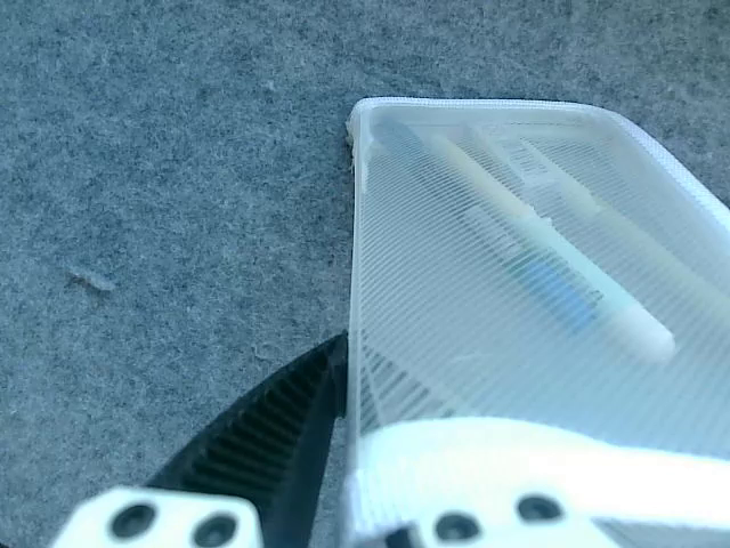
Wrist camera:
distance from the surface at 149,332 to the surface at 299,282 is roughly 7 cm
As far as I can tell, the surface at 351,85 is 23 cm from the camera.
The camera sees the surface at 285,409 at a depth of 11 cm.
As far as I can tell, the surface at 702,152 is 24 cm from the camera.
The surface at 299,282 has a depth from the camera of 24 cm.
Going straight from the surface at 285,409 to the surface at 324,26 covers 19 cm.
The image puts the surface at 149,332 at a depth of 24 cm.
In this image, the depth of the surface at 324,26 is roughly 23 cm.
